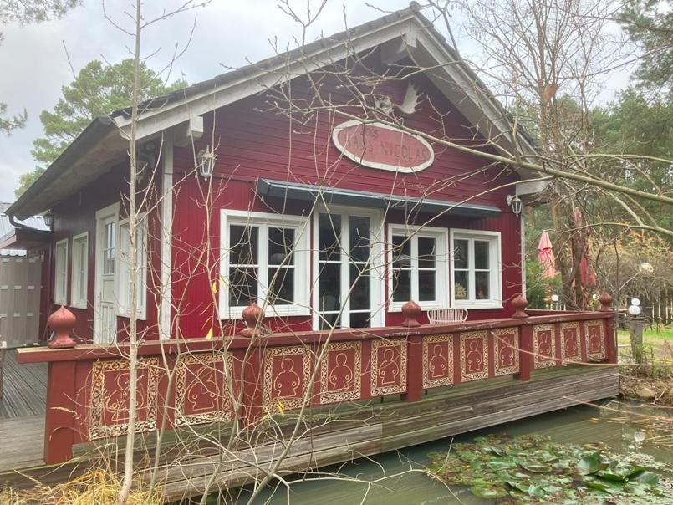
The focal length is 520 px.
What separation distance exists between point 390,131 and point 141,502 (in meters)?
6.05

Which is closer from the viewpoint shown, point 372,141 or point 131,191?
point 131,191

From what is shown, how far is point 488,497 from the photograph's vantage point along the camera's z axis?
4.32 m

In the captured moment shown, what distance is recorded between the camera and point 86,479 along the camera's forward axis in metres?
3.58

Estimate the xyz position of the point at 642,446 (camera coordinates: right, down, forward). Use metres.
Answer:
(3.51, 2.22, 5.91)

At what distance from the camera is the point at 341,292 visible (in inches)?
289

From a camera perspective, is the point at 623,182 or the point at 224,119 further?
the point at 623,182

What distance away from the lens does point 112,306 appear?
24.3 feet

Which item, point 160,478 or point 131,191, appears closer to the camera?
point 131,191

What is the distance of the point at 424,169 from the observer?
8178 mm

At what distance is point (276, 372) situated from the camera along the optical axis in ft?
14.9

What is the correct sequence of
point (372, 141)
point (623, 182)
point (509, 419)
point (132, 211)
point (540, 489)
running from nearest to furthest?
point (132, 211), point (540, 489), point (509, 419), point (372, 141), point (623, 182)

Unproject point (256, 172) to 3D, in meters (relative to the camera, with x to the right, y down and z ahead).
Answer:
(-1.03, -1.03, 6.62)

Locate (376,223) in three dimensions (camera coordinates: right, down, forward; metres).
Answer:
(0.60, -0.43, 7.74)

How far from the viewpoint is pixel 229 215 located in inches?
248

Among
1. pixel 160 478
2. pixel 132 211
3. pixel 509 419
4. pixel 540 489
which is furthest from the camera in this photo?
pixel 509 419

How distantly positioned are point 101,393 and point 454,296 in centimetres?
606

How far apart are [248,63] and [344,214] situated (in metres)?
2.58

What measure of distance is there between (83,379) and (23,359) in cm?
46

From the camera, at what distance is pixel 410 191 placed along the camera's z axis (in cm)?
804

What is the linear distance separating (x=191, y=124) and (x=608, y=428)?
6.34 m

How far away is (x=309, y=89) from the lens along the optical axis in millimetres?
7180

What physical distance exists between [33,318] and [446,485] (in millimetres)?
10111
